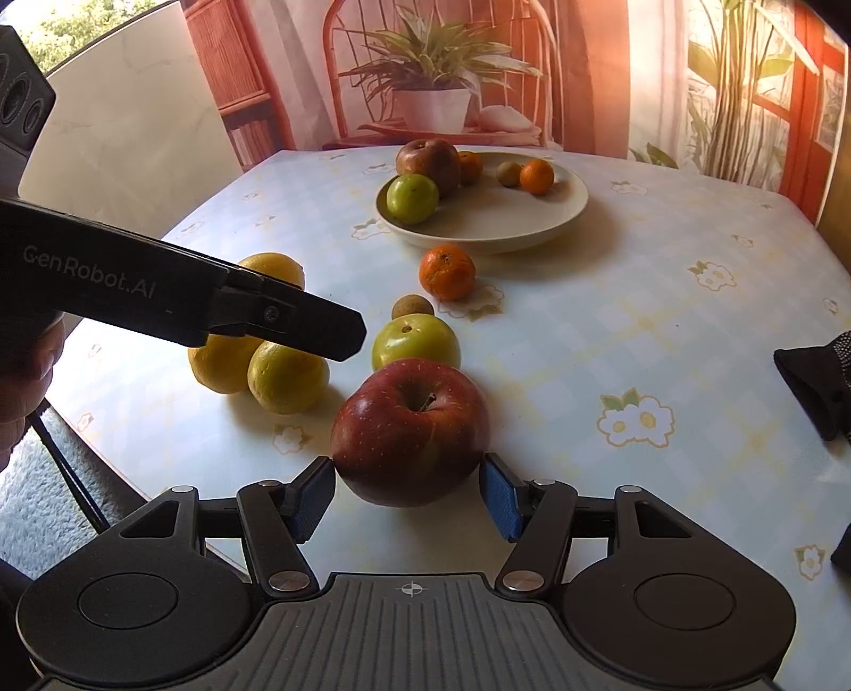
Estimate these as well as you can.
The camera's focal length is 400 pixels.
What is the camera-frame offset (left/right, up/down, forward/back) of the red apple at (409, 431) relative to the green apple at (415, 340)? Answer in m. 0.003m to the left; 0.035m down; 0.071m back
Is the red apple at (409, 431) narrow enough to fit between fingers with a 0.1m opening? yes
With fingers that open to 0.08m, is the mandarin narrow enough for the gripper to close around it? yes
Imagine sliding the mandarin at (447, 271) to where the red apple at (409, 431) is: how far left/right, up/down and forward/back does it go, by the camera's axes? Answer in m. 0.025m to the left; 0.085m down; 0.127m back
